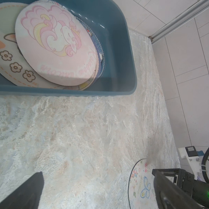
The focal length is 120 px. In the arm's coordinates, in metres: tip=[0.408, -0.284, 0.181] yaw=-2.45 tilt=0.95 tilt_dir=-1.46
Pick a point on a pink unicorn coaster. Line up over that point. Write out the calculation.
Pink unicorn coaster: at (54, 44)
Going straight down, the gripper lands at: (47, 156)
Offset right in the image ≈ -0.017 m, after correcting for the viewing angle (in raw pixels, the point is right of the landing spot)
Offset up in the image ≈ 0.210 m
Image right, in the arm's axes = (cos(yaw), sin(yaw)) = (cos(-2.45), sin(-2.45)) = (-0.770, -0.638)
Image up, in the arm's axes = (-sin(yaw), cos(yaw)) = (0.638, -0.770)
Move = offset right · image right + offset up · image up = -0.017 · (-0.770, -0.638) + 0.210 · (0.638, -0.770) = (0.147, -0.151) m
Target = tip + move = (0.408, -0.284) + (0.147, -0.151) = (0.555, -0.435) m
Length of the move = √(0.147² + (-0.151)²) = 0.211 m
Lined up already (within 0.02 m)? 0.211 ≥ 0.02, so no
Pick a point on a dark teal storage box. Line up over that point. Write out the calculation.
Dark teal storage box: at (133, 72)
Going straight down, the gripper lands at: (47, 156)
Offset right in the image ≈ 0.181 m
Offset up in the image ≈ 0.197 m
Image right, in the arm's axes = (cos(yaw), sin(yaw)) = (cos(-2.45), sin(-2.45)) = (-0.770, -0.638)
Image up, in the arm's axes = (-sin(yaw), cos(yaw)) = (0.638, -0.770)
Move = offset right · image right + offset up · image up = 0.181 · (-0.770, -0.638) + 0.197 · (0.638, -0.770) = (-0.014, -0.267) m
Target = tip + move = (0.408, -0.284) + (-0.014, -0.267) = (0.394, -0.551) m
Length of the move = √((-0.014)² + (-0.267)²) = 0.267 m
Lined up already (within 0.02 m)? 0.267 ≥ 0.02, so no
